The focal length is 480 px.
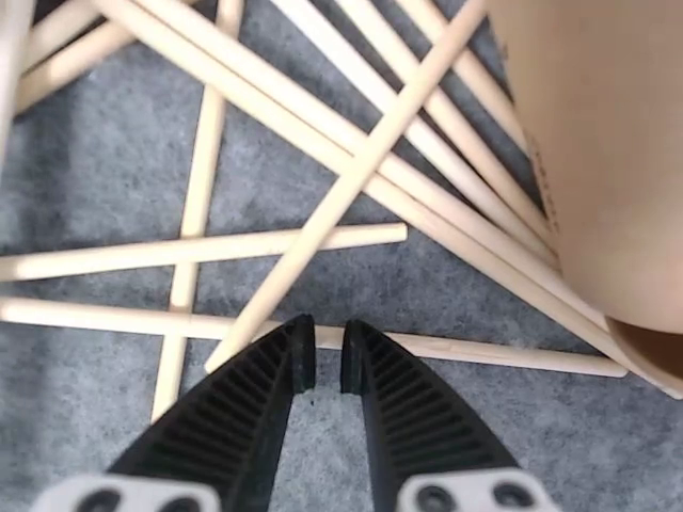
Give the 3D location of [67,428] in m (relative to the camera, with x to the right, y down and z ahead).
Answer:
(-0.075, 0.045, 0.126)

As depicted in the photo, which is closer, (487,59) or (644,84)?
(644,84)

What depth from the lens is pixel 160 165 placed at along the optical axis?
0.383 feet

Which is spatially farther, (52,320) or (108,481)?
(52,320)

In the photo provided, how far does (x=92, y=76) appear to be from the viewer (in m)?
0.111

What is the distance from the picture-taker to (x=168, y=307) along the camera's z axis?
0.405 feet

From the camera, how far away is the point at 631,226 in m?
0.085

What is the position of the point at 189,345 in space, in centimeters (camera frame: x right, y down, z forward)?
(-4.3, 2.3, 12.6)

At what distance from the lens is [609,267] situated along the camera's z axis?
94mm

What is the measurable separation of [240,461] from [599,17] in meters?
0.089

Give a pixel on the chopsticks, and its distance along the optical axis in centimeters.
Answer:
(353,182), 11.5 centimeters

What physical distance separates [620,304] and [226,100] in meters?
0.098

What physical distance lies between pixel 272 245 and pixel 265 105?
0.109 feet

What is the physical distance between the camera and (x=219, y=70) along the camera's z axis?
0.359 feet

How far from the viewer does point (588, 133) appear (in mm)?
82

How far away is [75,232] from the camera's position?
0.385ft

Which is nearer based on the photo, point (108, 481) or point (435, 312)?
point (108, 481)

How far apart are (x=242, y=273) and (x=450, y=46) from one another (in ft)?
0.248
